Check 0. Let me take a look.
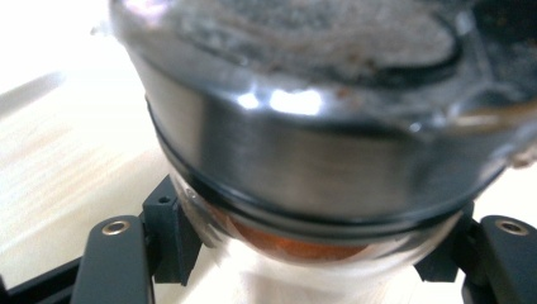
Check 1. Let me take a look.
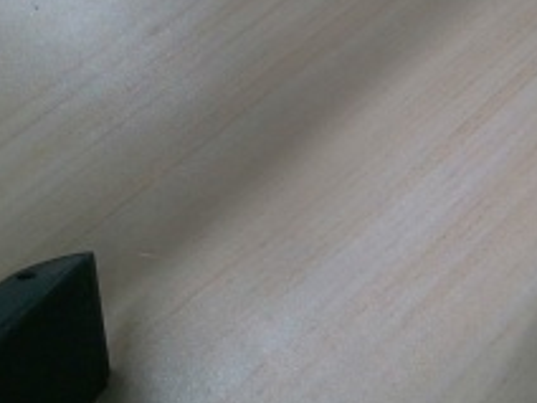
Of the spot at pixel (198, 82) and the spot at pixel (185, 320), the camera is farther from the spot at pixel (198, 82).
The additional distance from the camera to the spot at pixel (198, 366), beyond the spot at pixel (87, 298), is 3cm.
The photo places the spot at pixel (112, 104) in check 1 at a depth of 17cm.
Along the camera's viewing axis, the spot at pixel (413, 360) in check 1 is 12cm out.
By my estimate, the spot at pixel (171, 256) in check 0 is 7cm from the camera.
